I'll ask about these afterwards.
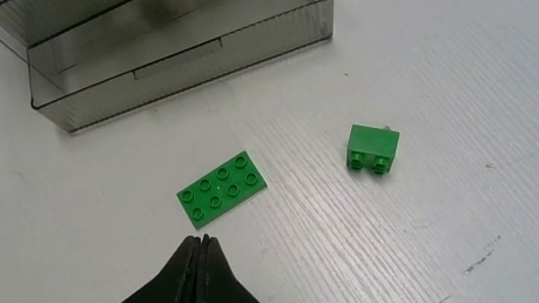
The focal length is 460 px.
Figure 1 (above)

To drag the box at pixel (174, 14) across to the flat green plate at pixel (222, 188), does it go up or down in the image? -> down
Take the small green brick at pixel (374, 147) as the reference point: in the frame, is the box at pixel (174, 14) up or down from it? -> up
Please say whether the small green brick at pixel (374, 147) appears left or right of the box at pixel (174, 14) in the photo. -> right
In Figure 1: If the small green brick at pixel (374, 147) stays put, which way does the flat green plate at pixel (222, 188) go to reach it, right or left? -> right
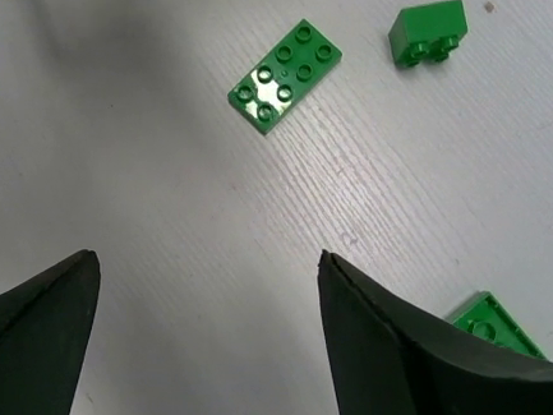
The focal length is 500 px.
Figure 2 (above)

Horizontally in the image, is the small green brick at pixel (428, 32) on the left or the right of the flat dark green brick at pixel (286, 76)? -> right
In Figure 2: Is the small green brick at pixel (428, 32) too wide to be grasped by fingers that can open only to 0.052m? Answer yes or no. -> no
